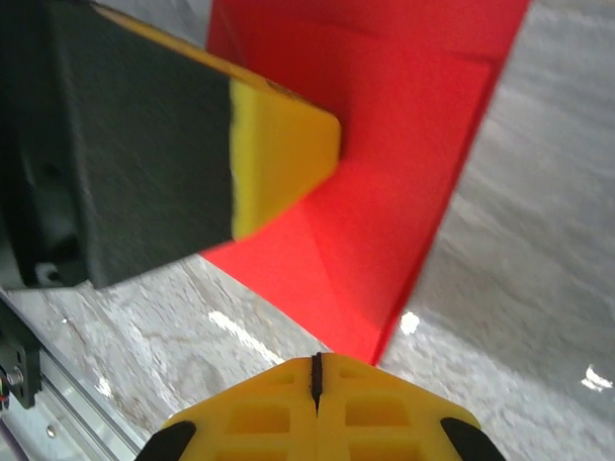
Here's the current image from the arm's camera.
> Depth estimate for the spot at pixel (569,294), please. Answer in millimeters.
Somewhere near 89 mm.
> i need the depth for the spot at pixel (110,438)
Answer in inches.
Somewhere near 10.1 in.
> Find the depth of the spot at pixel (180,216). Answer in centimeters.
That's 8.7 cm.
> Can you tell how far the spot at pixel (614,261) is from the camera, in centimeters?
Roughly 8.3 cm from the viewpoint.
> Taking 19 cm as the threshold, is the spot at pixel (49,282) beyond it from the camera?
No
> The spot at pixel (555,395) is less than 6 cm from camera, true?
No
